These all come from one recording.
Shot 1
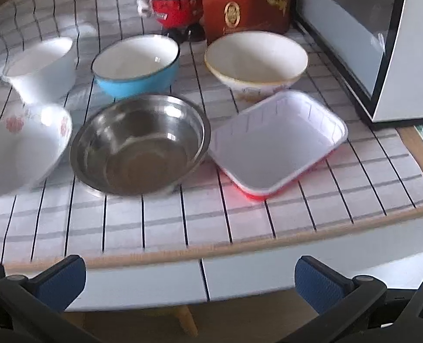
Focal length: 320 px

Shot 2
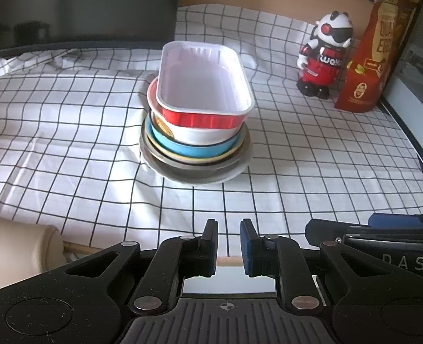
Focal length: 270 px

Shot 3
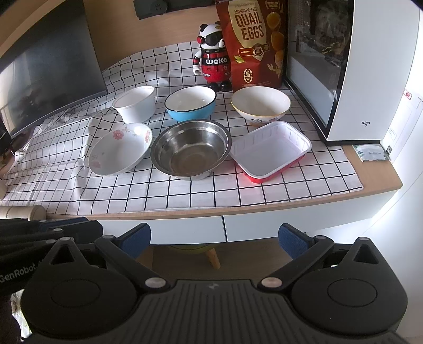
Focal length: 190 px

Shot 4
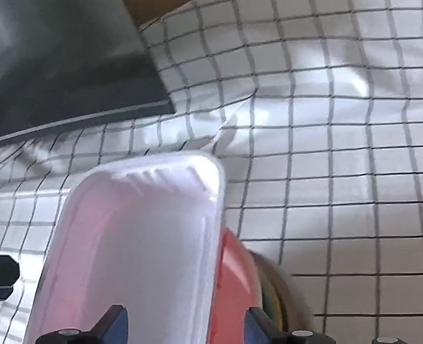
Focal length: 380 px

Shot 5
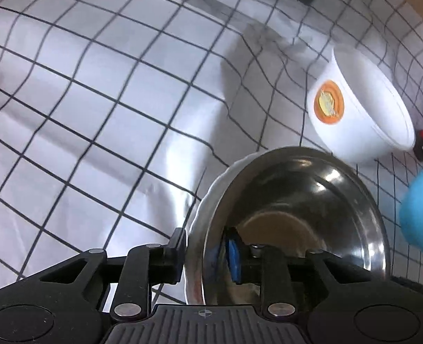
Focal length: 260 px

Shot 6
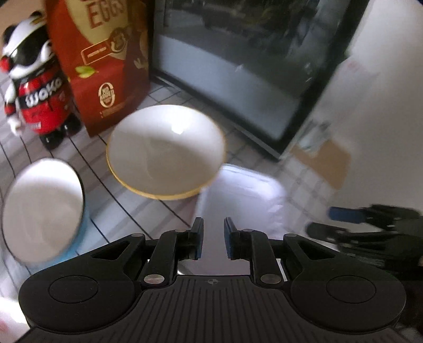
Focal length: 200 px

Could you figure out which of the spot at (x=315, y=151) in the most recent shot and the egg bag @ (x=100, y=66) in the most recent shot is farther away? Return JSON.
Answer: {"answer": "spot at (x=315, y=151) in the most recent shot"}
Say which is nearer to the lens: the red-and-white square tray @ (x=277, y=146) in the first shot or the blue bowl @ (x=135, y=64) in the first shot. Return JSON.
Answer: {"answer": "red-and-white square tray"}
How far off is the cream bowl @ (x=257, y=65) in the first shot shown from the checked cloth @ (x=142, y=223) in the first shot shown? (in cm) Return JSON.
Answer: {"answer_cm": 33.0}
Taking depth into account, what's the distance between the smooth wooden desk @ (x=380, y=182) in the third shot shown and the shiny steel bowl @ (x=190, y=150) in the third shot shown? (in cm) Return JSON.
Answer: {"answer_cm": 47.3}
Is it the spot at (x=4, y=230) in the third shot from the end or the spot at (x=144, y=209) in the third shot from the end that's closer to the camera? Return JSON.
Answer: {"answer": "spot at (x=144, y=209) in the third shot from the end"}
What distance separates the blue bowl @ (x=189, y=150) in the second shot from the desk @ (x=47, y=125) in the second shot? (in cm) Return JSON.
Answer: {"answer_cm": 31.9}
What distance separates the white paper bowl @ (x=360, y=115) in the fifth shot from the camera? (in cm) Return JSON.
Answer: {"answer_cm": 20.6}
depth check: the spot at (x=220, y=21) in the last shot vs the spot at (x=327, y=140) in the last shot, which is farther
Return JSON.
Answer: {"answer": "spot at (x=327, y=140) in the last shot"}
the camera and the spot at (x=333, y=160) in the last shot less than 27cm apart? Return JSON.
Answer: {"answer": false}
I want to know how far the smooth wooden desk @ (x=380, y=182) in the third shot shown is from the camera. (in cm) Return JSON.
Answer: {"answer_cm": 34.2}
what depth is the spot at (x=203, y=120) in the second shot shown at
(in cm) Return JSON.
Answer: {"answer_cm": 31.6}
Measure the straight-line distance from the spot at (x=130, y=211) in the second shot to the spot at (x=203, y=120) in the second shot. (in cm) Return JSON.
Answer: {"answer_cm": 17.8}
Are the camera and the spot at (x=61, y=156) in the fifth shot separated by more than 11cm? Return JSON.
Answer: {"answer": true}
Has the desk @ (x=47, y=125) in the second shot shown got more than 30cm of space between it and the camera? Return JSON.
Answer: {"answer": true}
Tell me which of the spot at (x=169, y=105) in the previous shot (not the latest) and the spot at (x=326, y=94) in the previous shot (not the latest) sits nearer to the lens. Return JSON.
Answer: {"answer": "spot at (x=169, y=105) in the previous shot (not the latest)"}
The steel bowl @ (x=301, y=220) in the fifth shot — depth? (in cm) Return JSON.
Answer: {"answer_cm": 19.3}
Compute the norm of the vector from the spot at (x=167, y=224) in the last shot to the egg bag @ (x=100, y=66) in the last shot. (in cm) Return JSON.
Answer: {"answer_cm": 24.8}
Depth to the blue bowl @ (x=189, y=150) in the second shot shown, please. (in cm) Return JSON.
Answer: {"answer_cm": 36.3}
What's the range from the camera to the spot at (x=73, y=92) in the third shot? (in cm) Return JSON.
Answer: {"answer_cm": 55.1}
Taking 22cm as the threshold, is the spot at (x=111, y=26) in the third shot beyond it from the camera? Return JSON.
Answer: {"answer": true}
